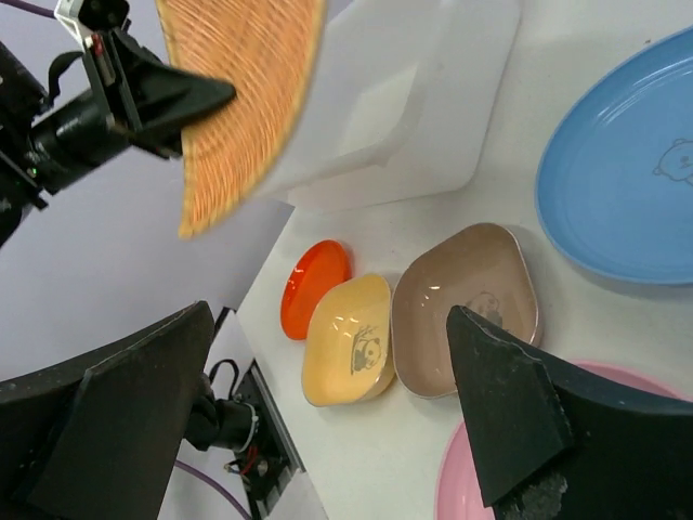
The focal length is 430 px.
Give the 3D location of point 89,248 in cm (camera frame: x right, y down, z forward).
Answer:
(-44.7, -3.1, 72.9)

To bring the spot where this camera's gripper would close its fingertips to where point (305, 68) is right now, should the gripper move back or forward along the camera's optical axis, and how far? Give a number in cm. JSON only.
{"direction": "forward", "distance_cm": 9.9}

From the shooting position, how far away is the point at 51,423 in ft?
0.23

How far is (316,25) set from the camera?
0.25m

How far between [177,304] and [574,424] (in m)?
0.85

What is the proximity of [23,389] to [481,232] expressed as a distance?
0.36 meters

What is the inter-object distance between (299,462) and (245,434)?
108mm

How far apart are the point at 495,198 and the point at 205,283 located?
60.4 centimetres

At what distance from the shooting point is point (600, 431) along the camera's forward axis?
0.06 meters

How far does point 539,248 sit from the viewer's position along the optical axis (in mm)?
361

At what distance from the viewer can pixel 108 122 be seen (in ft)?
1.06

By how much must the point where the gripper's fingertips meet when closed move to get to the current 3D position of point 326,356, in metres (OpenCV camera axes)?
(-0.018, 0.093, 0.367)

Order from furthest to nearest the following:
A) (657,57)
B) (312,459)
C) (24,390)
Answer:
(312,459) > (657,57) > (24,390)

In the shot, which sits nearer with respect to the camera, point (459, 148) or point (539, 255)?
point (539, 255)

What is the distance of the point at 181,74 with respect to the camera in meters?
0.34

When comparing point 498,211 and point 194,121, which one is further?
point 498,211

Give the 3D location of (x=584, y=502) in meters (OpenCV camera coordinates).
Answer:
(0.039, 0.038, 0.068)

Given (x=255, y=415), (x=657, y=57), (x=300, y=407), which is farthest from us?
(x=255, y=415)

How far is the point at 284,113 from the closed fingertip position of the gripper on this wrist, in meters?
0.17

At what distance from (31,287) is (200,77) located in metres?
0.59

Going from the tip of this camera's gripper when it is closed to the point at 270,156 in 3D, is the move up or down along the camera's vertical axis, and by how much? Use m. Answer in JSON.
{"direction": "up", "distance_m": 0.087}

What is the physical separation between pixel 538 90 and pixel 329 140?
38.7 cm

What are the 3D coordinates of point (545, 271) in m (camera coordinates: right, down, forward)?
(0.164, 0.004, 0.348)

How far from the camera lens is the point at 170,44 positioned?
1.174 ft

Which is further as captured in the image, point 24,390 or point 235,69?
point 235,69

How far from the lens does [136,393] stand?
97 millimetres

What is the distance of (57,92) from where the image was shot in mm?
368
